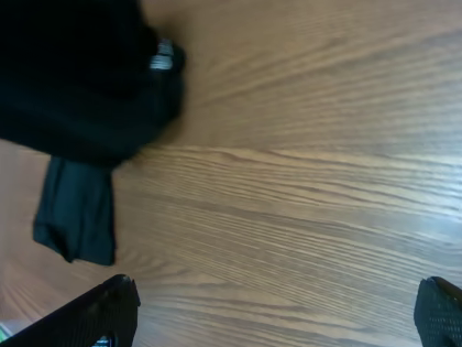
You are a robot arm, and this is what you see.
> The gripper must shift which way to line up with the black garment at (43, 45), left or right?
Options: left | right
left
> Robot, how far up or down in your own frame do you need to shift to line up with the black garment at (43, 45)?
Options: up 0.028 m | down 0.028 m
up 0.028 m
> From the fingertips, how far forward (along the gripper axis) is the black garment at (43, 45)?
Options: 0.329 m | 0.156 m | 0.693 m
0.329 m
